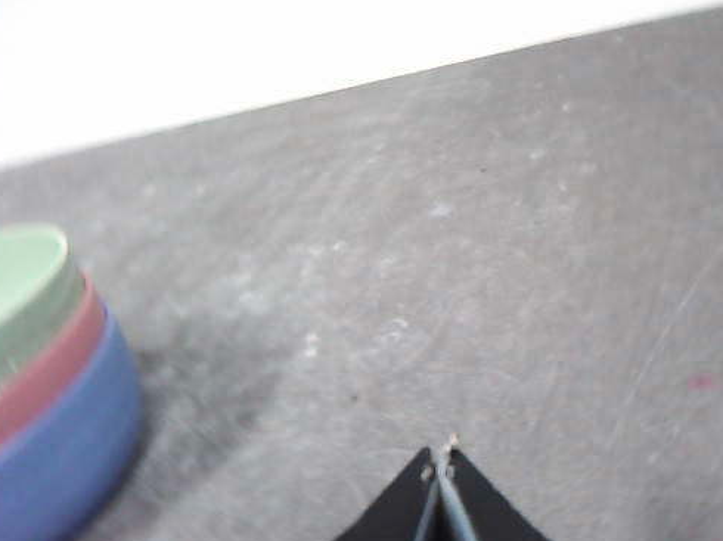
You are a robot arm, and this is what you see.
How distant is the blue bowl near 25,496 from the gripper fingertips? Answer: Approx. 8.5 inches
